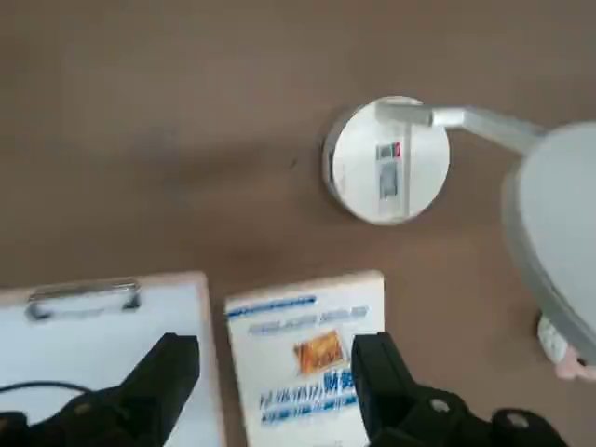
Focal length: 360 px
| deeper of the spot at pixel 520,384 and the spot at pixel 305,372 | The spot at pixel 520,384. |
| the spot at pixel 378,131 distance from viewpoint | 33 centimeters. |
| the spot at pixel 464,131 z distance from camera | 38 centimeters. |
